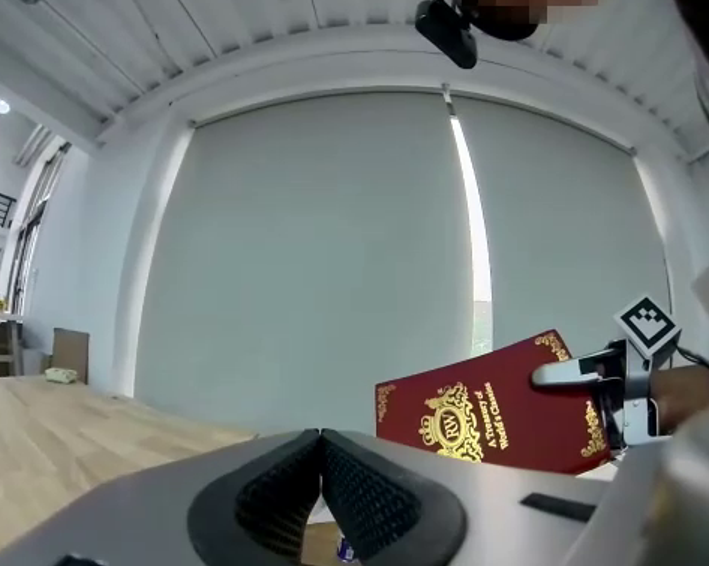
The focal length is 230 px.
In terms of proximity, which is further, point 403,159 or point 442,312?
point 403,159

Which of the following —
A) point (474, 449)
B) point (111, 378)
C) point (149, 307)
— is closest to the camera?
point (474, 449)

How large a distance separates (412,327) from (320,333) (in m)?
0.393

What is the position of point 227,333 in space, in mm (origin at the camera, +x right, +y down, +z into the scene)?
(-595, 227, 936)

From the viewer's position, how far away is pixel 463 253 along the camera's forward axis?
99.8 cm

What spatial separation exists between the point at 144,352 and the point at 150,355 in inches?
2.14

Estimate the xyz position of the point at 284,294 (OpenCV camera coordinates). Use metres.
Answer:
(-0.312, 0.046, 0.975)

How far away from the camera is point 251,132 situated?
121.5 centimetres

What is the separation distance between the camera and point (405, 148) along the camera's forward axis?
3.703 feet

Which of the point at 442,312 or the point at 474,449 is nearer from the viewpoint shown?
the point at 474,449

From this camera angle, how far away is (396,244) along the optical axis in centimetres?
101.3

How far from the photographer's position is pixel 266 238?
1037 mm

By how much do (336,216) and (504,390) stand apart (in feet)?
3.146

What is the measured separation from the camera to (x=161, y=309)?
0.969 m

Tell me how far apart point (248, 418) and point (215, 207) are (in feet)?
3.702

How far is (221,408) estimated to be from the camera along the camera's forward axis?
0.852 metres

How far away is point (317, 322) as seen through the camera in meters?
0.945

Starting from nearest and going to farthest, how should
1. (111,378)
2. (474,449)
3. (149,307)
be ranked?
(474,449) → (111,378) → (149,307)

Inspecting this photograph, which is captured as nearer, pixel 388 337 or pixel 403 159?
pixel 388 337

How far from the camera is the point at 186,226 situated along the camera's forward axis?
1078mm

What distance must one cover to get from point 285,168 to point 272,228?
1.180 ft

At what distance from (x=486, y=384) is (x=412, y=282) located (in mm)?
736

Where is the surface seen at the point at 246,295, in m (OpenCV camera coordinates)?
(-0.500, 0.051, 0.976)
